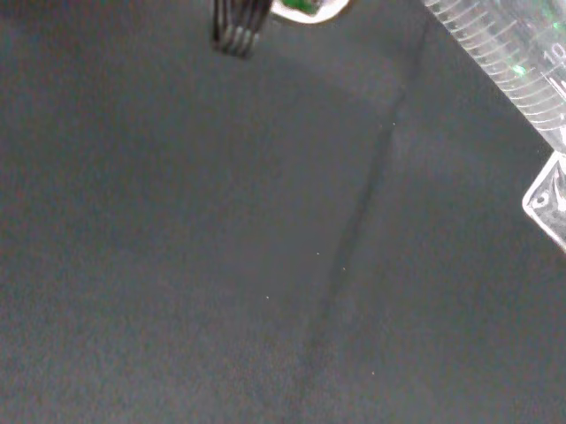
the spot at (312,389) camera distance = 297mm
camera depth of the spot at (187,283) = 277mm
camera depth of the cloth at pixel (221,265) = 282mm
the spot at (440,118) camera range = 327mm
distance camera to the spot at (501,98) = 340mm
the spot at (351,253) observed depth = 306mm
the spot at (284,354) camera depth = 293mm
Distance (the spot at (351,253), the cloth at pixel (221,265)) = 75mm
